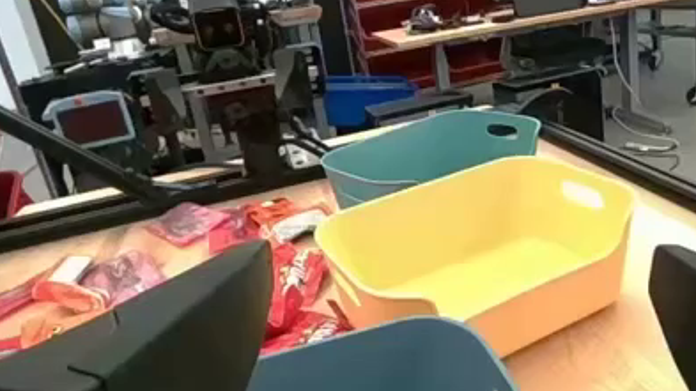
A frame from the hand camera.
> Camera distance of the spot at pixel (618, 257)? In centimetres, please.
approximately 36.5 centimetres
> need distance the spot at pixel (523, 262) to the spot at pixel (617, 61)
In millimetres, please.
approximately 3274 millimetres
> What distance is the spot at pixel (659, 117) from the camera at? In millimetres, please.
approximately 3280 millimetres
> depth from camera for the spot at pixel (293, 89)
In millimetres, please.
approximately 558 millimetres
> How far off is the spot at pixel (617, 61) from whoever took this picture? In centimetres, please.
approximately 325.7 centimetres
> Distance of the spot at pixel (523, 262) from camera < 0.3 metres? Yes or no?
no
